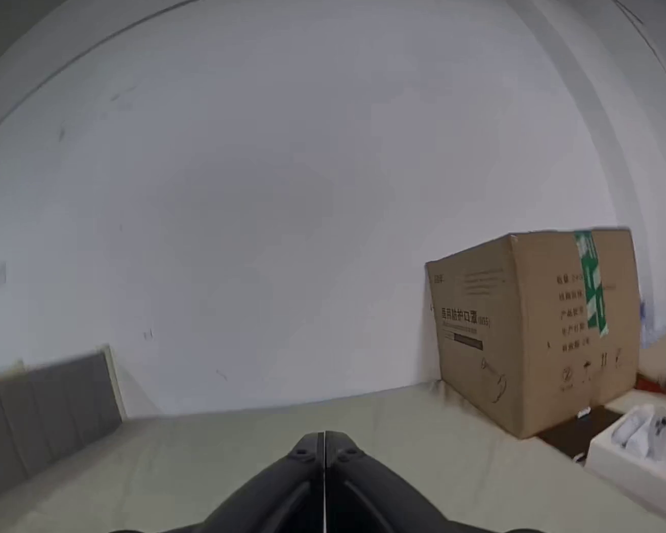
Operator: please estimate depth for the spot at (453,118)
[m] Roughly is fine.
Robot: roughly 1.3 metres
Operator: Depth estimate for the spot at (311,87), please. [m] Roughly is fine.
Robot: roughly 1.3 metres
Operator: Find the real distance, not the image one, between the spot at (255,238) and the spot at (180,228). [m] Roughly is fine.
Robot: roughly 0.4 metres
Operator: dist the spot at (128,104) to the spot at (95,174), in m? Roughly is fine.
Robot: roughly 0.5 metres
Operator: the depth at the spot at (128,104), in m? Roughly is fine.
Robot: roughly 1.3 metres
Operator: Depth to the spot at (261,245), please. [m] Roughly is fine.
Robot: roughly 1.2 metres
